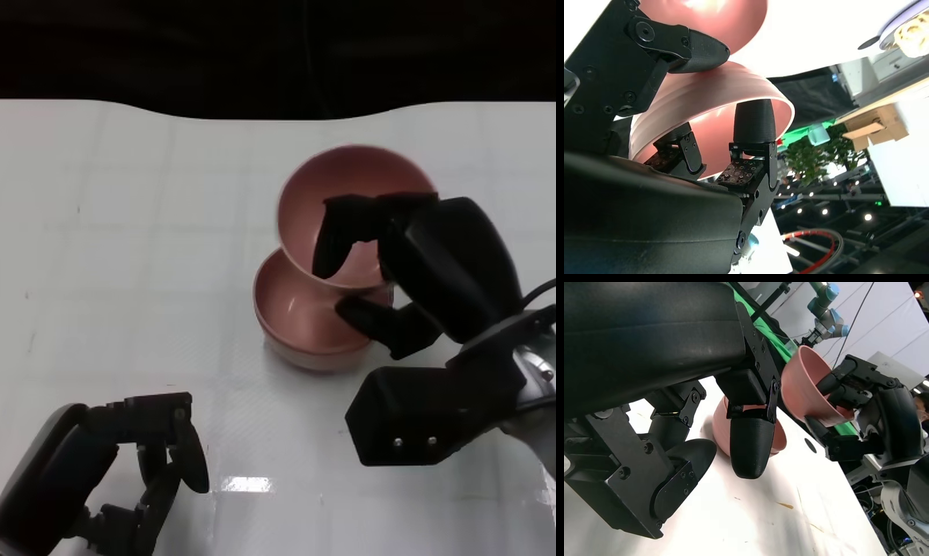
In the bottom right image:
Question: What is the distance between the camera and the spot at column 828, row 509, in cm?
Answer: 49.8 cm.

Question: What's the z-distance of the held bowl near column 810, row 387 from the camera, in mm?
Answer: 260 mm.

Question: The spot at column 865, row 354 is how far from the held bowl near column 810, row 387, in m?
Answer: 2.252 m.

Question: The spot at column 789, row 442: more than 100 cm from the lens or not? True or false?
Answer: False.

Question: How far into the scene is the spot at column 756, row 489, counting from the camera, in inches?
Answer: 13.4 in.

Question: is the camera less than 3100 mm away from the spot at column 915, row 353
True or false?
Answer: True.

